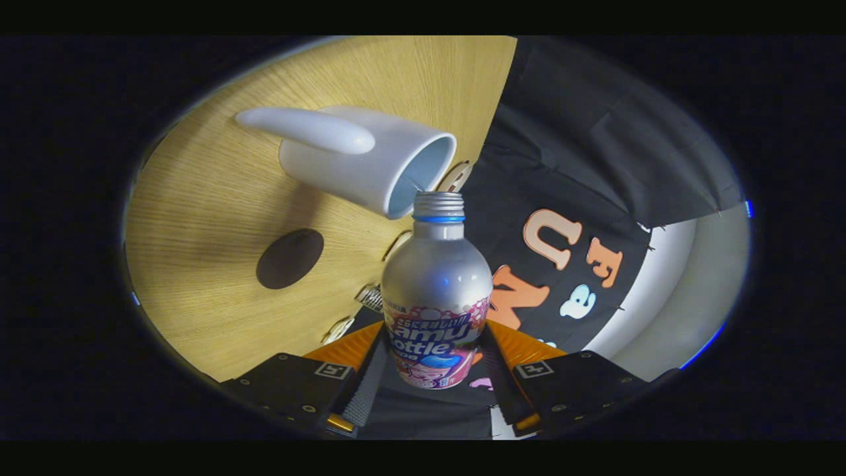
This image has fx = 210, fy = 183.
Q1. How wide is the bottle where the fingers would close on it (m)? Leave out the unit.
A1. 0.061

